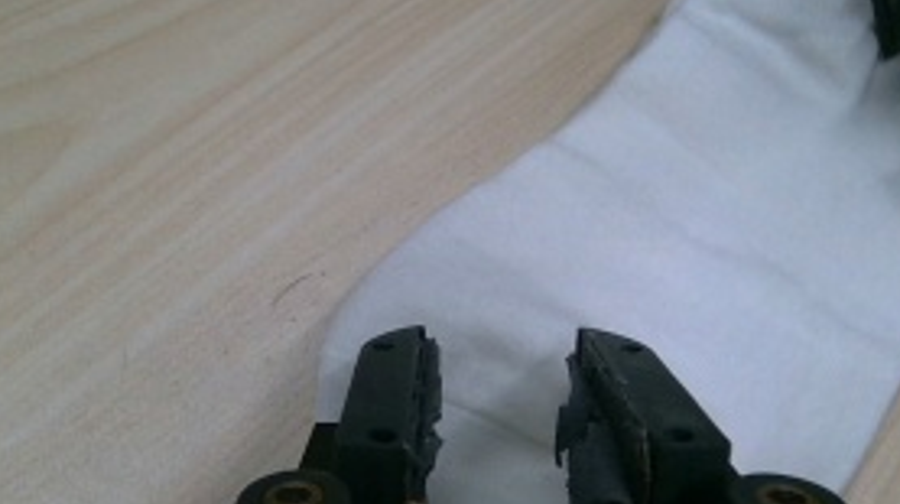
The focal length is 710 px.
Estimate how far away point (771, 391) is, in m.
0.123
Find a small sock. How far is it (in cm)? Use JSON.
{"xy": [742, 222], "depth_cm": 14.4}
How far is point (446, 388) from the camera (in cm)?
11.1
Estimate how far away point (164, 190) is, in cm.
14.0
